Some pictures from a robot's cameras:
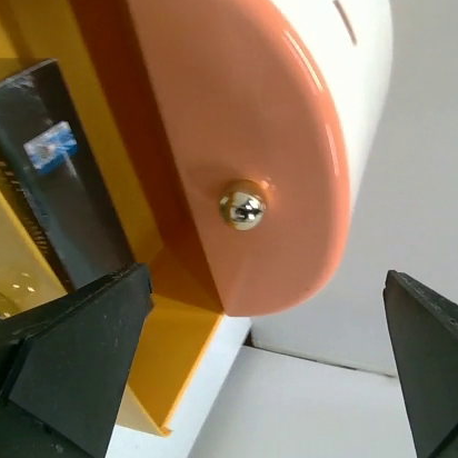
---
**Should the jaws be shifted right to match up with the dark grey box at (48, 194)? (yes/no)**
no

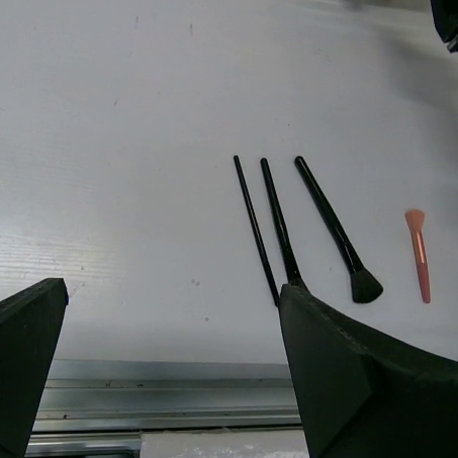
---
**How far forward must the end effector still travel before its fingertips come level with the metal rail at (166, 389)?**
approximately 65 mm

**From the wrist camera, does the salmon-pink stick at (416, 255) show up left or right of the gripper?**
right

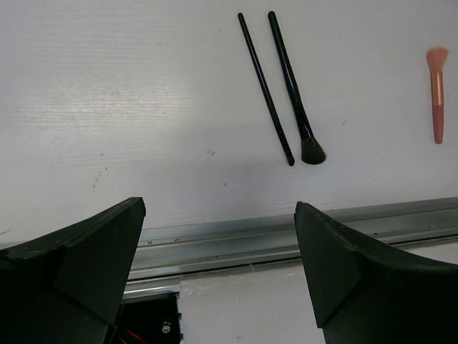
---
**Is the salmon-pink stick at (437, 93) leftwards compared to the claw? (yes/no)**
no

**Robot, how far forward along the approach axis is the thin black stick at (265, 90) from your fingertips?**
approximately 189 mm

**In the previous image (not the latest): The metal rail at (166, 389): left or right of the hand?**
left

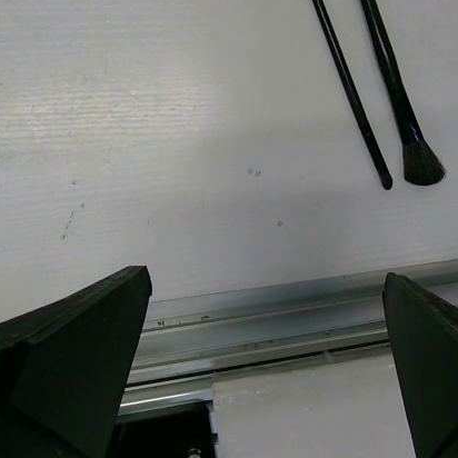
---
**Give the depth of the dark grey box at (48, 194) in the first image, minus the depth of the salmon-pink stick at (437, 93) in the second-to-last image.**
-168 mm

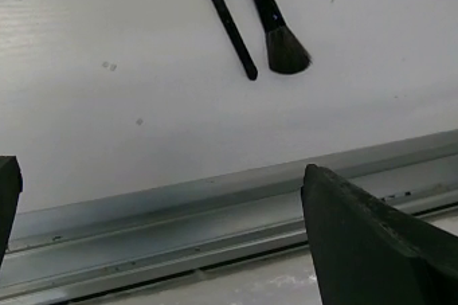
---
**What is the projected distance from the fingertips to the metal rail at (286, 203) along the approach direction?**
approximately 113 mm

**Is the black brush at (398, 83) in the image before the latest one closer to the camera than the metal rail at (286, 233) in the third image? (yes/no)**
yes

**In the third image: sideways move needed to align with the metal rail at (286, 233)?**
right: 79 mm

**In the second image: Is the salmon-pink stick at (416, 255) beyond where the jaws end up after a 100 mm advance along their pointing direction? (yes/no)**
yes

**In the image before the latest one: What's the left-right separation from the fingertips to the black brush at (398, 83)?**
right: 84 mm

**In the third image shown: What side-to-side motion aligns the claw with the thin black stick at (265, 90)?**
right: 45 mm

